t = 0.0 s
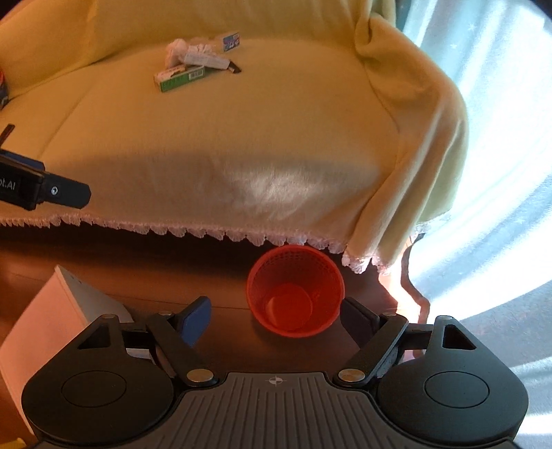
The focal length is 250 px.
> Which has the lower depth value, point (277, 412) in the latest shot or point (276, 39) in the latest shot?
Point (277, 412) in the latest shot sits closer.
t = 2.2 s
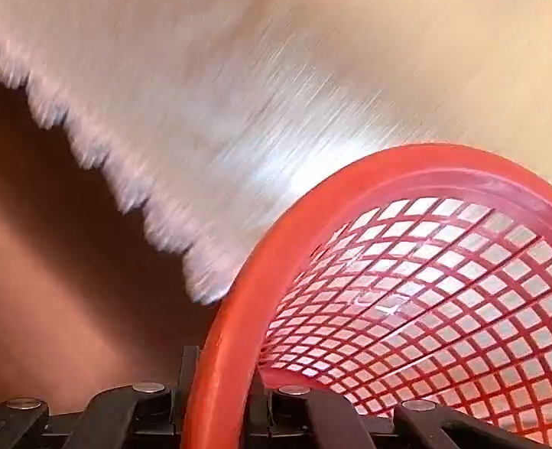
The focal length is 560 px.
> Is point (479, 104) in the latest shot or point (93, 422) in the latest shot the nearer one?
Should be point (93, 422) in the latest shot.
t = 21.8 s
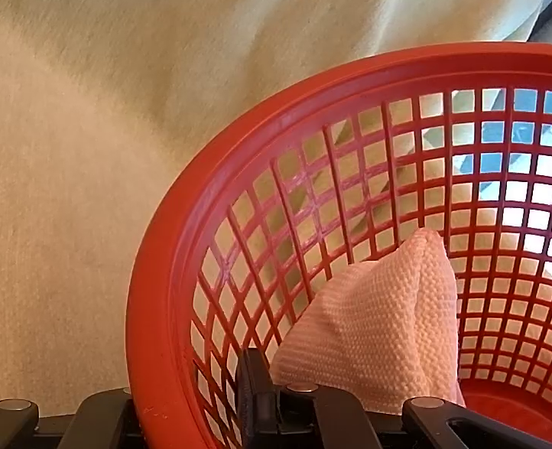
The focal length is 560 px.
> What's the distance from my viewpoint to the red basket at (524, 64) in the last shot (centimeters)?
15.8 cm, roughly.
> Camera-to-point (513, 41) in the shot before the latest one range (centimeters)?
Looks like 30.1 cm.
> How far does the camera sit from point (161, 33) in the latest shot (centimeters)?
About 36.7 cm.
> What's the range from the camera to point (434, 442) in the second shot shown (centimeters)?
It's 6.7 cm away.
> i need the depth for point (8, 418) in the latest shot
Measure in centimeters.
Roughly 7.5 cm.
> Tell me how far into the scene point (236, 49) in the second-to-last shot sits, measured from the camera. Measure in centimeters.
Roughly 27.6 cm.
